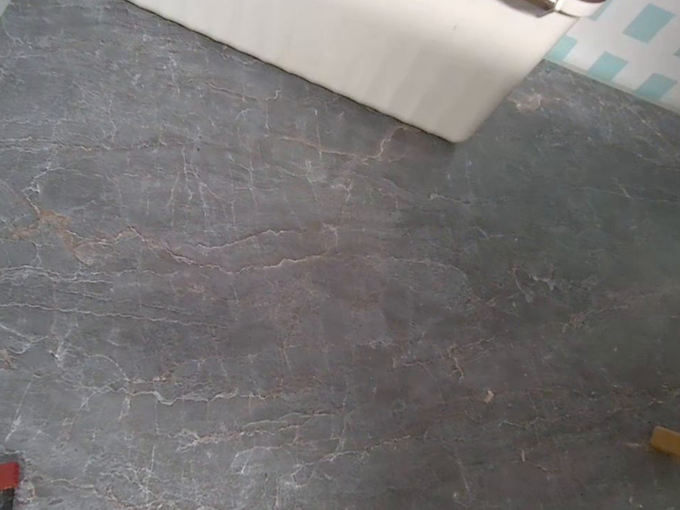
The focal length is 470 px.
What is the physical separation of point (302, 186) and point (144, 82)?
0.131 meters

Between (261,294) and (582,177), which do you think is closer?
(261,294)

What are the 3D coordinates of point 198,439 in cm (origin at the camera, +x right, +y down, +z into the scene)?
(-7.8, 9.4, 24.0)

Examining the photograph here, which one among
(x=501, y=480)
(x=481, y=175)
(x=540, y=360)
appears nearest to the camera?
(x=501, y=480)

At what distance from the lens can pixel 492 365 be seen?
12.74 inches

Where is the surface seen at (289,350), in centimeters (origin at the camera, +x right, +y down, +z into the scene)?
(-3.2, 5.5, 28.0)

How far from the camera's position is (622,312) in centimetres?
38.2

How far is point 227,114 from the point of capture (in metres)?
0.340

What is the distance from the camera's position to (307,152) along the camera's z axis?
34.8 cm

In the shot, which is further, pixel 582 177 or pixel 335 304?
pixel 582 177

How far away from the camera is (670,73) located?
52.9cm

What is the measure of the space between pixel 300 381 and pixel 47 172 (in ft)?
0.649

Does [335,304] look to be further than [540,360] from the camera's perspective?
No

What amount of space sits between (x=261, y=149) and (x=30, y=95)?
15.5 cm

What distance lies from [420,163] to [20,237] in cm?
28.1

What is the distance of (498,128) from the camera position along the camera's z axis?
42.5 centimetres

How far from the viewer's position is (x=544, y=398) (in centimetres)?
32.6

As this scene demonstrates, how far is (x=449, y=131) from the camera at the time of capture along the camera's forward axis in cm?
38.2

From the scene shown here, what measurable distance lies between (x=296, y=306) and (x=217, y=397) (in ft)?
0.239

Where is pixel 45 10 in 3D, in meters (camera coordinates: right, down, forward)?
(-0.213, -0.164, 0.328)

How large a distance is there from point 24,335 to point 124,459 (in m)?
0.084

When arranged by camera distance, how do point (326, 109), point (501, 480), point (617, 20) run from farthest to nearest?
point (617, 20), point (326, 109), point (501, 480)

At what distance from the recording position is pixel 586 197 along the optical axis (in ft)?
1.388
